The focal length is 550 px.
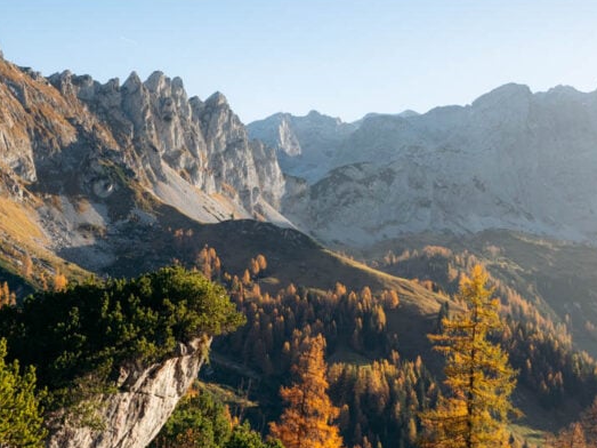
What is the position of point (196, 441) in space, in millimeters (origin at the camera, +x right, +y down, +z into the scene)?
(-4149, 8793, 21545)

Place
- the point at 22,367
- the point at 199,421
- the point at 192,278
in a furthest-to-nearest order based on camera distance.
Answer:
the point at 199,421 → the point at 192,278 → the point at 22,367

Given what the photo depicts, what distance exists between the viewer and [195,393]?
30963 millimetres

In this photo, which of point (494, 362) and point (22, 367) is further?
point (494, 362)

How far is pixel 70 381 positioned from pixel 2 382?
136 inches

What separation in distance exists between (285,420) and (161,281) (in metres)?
29.8

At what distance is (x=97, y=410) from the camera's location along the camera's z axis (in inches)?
609

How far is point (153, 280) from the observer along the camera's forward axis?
1832 cm

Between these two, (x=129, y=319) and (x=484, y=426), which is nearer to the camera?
(x=129, y=319)

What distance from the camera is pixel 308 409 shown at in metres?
43.7

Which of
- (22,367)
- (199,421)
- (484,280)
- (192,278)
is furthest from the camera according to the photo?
(484,280)

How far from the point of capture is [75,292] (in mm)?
18045

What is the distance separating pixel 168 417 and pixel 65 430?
5.69 metres

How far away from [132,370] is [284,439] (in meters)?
28.7

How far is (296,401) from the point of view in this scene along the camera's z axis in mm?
43484

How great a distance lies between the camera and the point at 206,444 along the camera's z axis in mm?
21640

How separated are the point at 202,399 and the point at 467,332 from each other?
46.5ft

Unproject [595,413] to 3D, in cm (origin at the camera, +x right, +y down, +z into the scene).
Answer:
(2646, 1722, 5209)

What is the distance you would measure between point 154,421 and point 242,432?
24.8 ft

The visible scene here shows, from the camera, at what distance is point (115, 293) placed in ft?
57.7

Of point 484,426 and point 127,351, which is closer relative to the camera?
point 127,351

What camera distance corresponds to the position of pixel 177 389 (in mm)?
18793

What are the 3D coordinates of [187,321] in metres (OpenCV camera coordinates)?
(-3.68, 3.22, 17.63)
